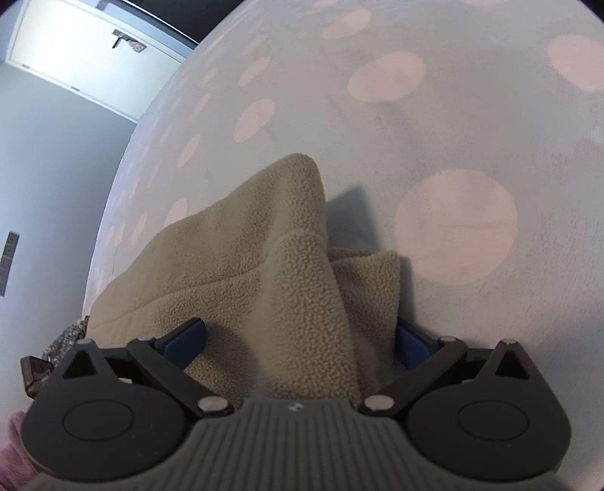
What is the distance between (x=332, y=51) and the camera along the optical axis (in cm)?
25.4

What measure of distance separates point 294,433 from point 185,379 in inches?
1.31

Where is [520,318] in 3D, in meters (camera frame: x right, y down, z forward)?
(0.101, 0.030, 0.097)

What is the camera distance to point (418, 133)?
6.34 inches

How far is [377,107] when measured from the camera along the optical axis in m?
0.190

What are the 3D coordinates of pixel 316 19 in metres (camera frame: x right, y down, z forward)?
(0.026, -0.352, 0.313)

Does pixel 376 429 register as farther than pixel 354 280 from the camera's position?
No

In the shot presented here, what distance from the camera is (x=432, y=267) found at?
134 mm

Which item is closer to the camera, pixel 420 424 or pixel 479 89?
pixel 420 424

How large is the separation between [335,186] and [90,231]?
2021 mm

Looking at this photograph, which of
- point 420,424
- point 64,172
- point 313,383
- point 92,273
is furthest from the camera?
point 64,172

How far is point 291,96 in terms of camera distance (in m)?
0.271

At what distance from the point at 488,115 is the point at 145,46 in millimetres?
2439

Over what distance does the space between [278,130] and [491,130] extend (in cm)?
20.0

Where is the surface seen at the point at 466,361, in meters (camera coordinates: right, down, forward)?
(0.052, 0.033, 0.072)

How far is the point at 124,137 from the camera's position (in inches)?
77.46

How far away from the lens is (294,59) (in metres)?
0.301

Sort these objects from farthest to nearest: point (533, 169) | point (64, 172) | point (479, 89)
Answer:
point (64, 172) → point (479, 89) → point (533, 169)

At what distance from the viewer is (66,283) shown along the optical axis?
1.333 m

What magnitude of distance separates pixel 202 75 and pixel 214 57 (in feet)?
0.213

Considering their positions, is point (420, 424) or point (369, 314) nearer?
point (420, 424)

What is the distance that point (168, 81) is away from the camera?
1.074 meters

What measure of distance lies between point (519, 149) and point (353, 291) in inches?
4.89
